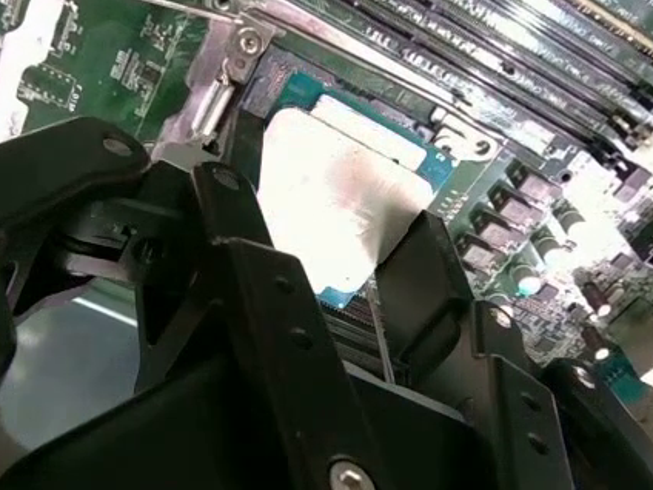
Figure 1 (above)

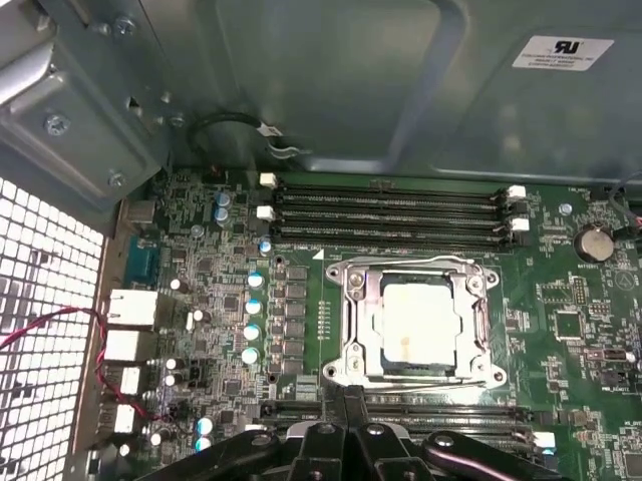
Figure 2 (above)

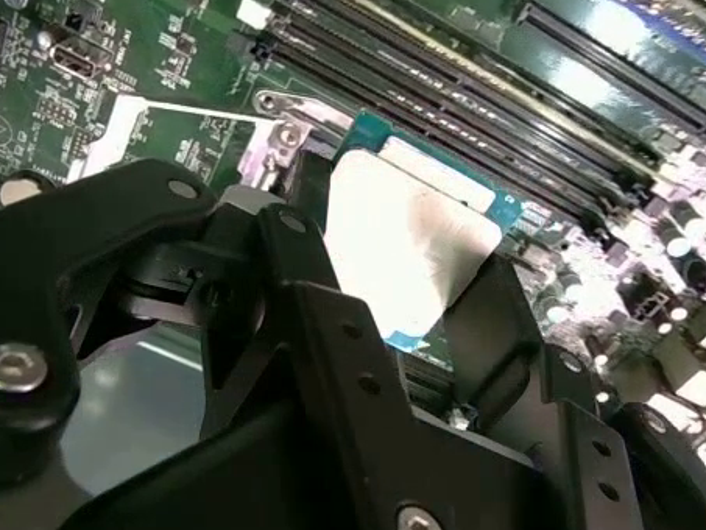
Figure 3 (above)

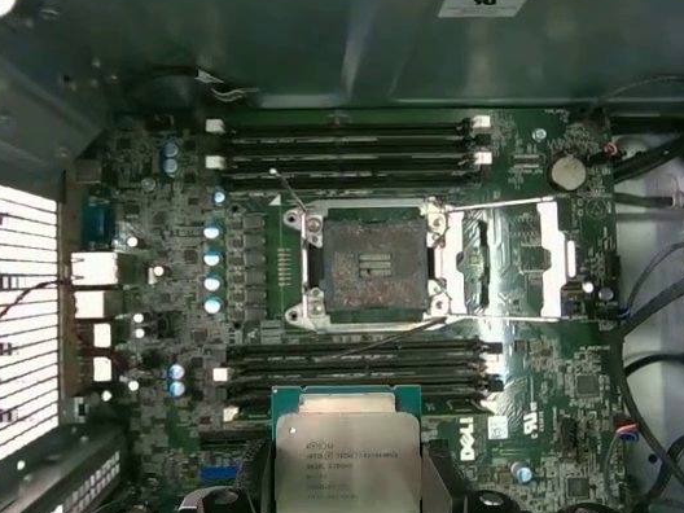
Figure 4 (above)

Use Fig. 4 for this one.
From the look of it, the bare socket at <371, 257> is 29 centimeters from the camera.
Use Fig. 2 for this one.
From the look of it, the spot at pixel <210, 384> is 22 centimeters from the camera.
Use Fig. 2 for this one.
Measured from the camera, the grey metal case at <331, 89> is 18 centimeters away.
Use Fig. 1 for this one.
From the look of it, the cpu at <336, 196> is 15 centimeters from the camera.
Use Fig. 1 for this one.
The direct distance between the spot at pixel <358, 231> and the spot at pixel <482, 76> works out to 7 centimeters.
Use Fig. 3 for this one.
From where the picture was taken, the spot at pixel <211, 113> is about 22 centimeters away.
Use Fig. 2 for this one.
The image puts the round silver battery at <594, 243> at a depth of 24 centimeters.
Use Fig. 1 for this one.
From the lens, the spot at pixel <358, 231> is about 16 centimeters away.
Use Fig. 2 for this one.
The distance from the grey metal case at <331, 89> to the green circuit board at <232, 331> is 14 centimeters.
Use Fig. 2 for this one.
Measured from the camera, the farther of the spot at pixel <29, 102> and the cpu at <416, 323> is the cpu at <416, 323>.
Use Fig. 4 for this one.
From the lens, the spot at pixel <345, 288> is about 29 centimeters away.
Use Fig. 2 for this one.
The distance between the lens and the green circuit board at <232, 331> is 23 centimeters.
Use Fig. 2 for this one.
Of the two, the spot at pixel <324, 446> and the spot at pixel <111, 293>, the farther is the spot at pixel <111, 293>.
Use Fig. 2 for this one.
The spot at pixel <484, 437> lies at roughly 21 centimeters from the camera.
